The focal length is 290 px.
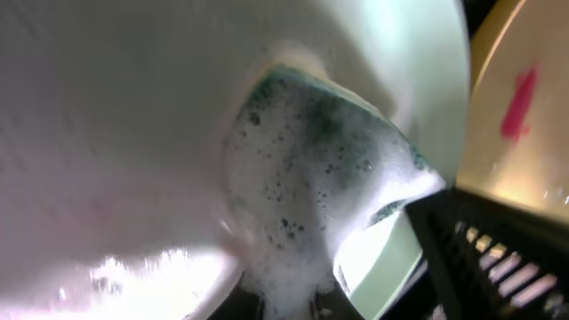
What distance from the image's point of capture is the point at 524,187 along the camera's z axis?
185mm

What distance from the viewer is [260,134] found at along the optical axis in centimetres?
9.1

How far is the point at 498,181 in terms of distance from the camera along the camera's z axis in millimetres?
166

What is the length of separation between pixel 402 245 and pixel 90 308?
0.131 m

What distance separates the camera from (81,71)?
0.066 meters

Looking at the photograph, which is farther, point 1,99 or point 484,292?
point 484,292

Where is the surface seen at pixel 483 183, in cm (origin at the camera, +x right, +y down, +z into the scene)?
(10.9, 1.3, 15.9)

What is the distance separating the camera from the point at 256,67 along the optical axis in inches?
3.45

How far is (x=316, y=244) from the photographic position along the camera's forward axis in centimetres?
9.2

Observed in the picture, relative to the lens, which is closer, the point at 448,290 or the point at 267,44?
the point at 267,44

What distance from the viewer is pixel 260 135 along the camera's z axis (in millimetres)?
91

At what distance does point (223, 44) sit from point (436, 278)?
118mm

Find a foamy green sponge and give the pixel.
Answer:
(324, 160)

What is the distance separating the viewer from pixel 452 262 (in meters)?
0.115

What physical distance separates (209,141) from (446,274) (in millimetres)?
103

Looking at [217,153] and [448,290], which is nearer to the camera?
[217,153]

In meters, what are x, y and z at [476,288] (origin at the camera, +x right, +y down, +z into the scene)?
(0.075, 0.050, 0.113)

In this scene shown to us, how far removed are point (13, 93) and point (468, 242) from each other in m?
0.156
